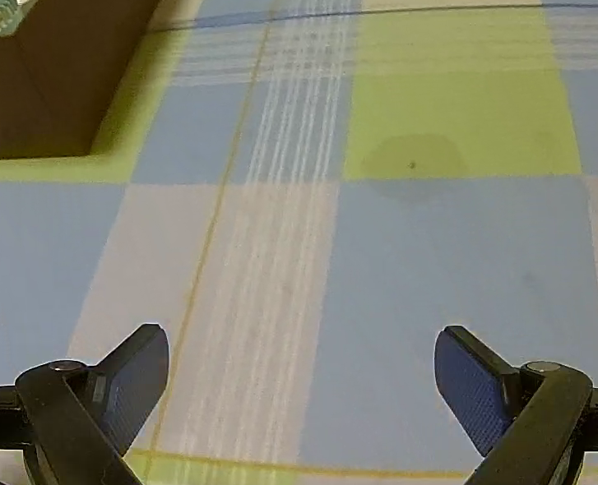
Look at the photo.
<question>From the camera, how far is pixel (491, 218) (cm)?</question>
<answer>It's roughly 34.5 cm from the lens.</answer>
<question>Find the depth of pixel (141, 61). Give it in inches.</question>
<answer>Approximately 19.5 in.</answer>
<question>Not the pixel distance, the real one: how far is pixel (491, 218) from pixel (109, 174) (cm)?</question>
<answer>It comes to 26.2 cm.</answer>
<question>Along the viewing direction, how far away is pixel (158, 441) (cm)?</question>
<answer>About 30.8 cm from the camera.</answer>
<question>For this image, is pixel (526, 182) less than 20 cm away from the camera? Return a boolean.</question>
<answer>false</answer>
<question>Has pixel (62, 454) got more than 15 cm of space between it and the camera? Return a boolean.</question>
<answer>false</answer>
